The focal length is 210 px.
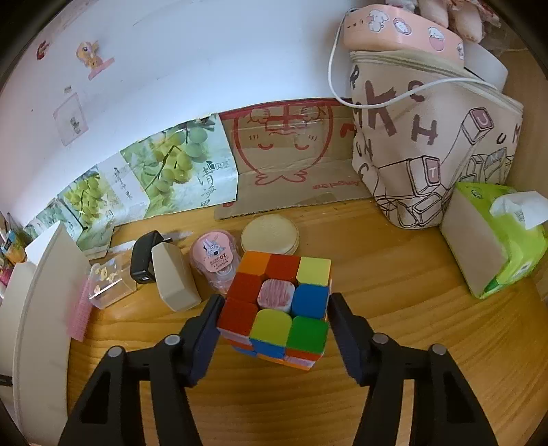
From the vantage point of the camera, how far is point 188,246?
0.729 ft

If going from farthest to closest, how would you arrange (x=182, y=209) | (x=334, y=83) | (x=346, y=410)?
(x=182, y=209) > (x=334, y=83) > (x=346, y=410)

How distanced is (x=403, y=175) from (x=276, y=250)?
5.18 inches

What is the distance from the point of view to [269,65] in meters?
0.18

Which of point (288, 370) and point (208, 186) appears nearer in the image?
point (288, 370)

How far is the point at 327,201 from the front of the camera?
230 millimetres

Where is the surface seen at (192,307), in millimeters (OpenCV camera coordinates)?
(-76, 59, 172)

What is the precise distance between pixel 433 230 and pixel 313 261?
16.5 centimetres

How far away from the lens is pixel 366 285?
162 millimetres

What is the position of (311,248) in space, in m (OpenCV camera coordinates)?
(0.032, 0.006, 0.196)

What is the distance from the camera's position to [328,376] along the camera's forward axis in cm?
12.1

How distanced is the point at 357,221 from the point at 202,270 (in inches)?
6.30

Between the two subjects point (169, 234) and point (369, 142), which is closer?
point (369, 142)

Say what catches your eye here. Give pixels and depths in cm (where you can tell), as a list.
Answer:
- black plug (142, 257): 19.0 cm
- cream round lid (271, 233): 19.1 cm
- pink round case (214, 257): 18.3 cm
- printed bag (428, 137): 11.6 cm
- tissue pack (497, 237)
- multicoloured puzzle cube (277, 309): 10.1 cm

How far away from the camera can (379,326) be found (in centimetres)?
13.8

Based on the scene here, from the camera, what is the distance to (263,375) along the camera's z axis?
0.13m

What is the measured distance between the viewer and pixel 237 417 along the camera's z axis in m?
0.11

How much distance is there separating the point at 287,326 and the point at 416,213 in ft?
0.54
